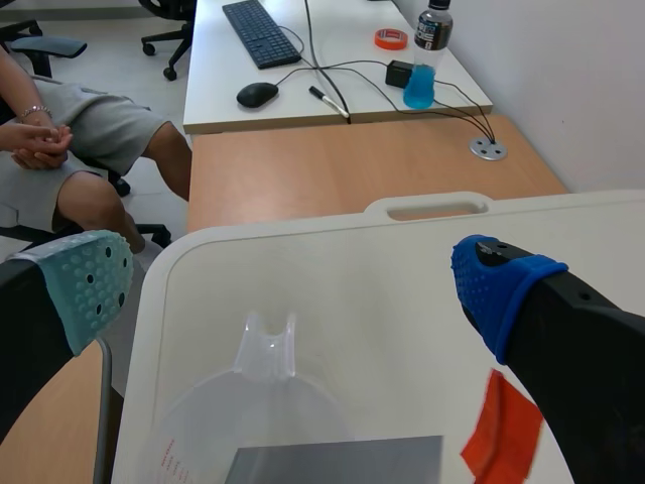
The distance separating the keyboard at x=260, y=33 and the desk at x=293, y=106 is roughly 13in.
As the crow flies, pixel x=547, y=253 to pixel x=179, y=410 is 13in.
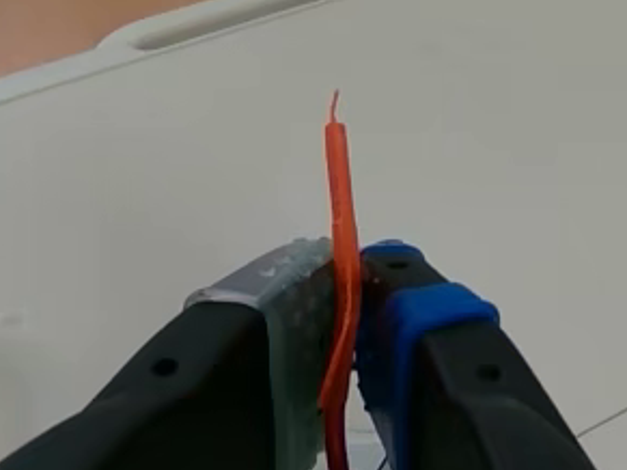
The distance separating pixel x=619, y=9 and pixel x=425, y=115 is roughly 5in.
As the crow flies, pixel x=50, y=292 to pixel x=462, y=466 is 10in.
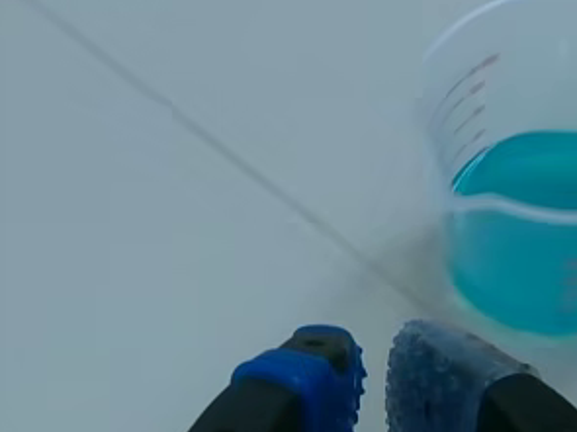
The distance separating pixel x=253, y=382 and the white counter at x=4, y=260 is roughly 10in.
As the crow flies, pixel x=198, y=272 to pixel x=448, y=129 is 5in.
